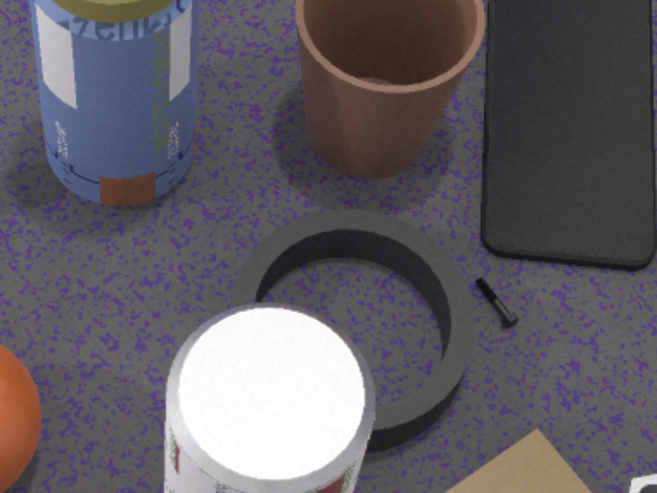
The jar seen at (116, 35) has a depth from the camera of 0.591 metres.
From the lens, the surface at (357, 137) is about 0.681 metres away.
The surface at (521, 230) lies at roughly 0.703 metres from the camera.
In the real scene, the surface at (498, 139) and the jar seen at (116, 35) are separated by 0.198 metres, point to point.
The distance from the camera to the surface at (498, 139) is 0.723 metres.
